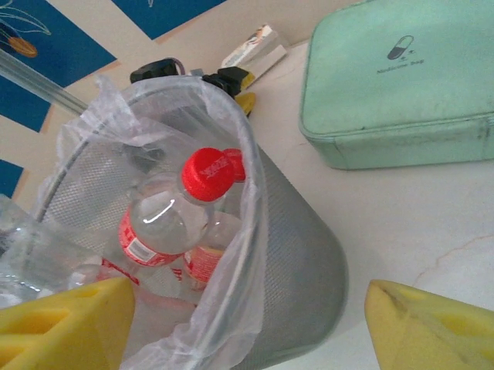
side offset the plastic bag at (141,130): 10.7 centimeters left
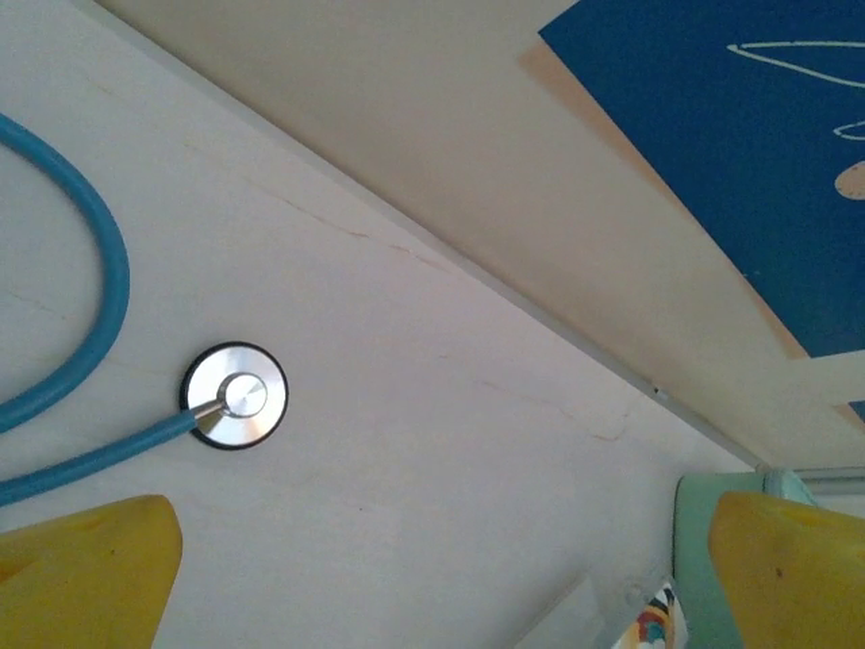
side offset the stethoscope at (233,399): 8.7 centimeters left
